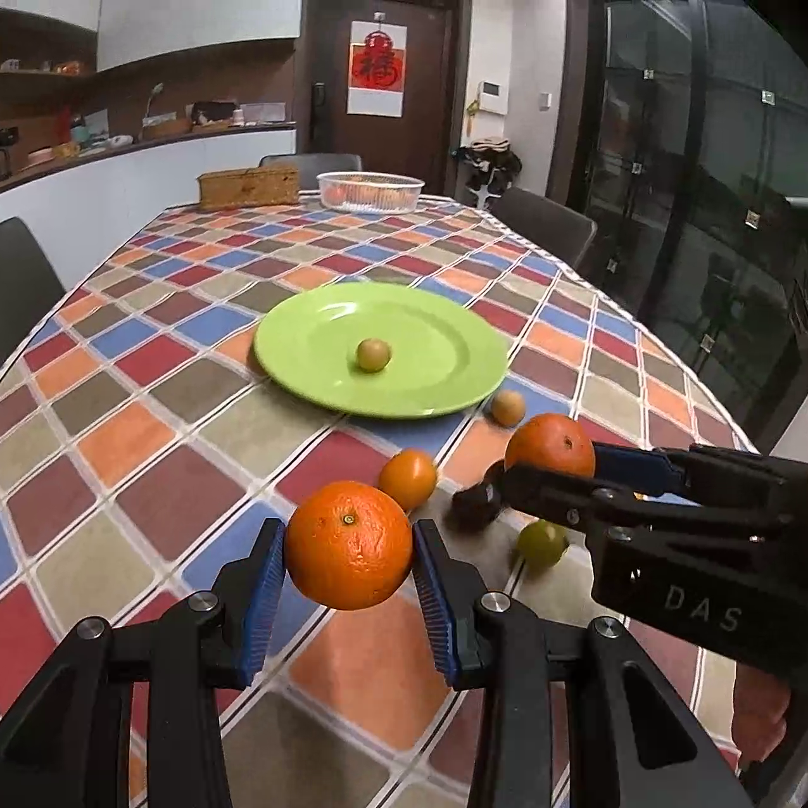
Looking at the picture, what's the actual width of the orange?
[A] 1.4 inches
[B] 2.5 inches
A
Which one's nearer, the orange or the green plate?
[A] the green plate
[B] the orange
B
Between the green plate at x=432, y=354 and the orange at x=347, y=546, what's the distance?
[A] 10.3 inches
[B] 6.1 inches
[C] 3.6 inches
A
